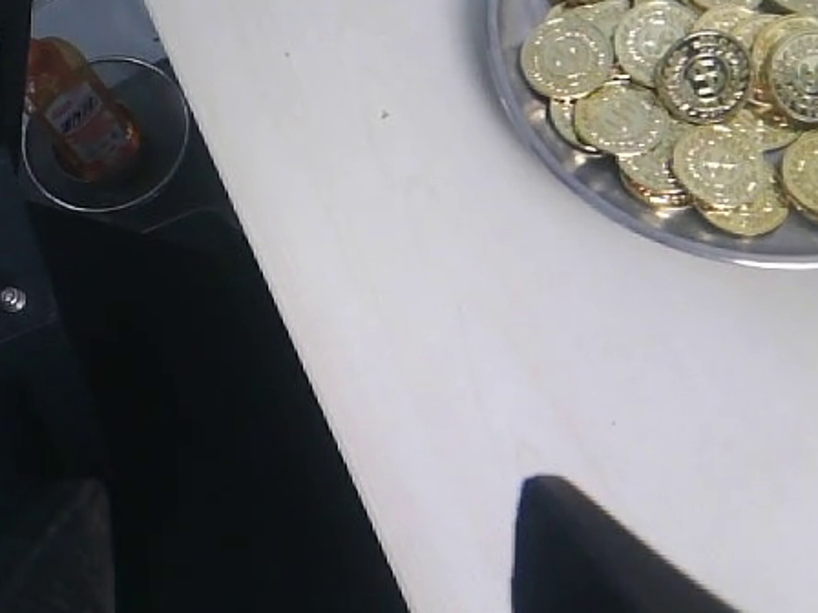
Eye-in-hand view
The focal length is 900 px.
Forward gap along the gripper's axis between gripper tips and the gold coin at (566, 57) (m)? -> Approximately 0.259 meters.
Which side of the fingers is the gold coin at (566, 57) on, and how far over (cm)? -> Right by 10.3 centimeters.
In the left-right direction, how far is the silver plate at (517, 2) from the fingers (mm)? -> Right by 87 millimeters.
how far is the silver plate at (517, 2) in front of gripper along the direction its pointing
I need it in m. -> Approximately 0.280 meters.
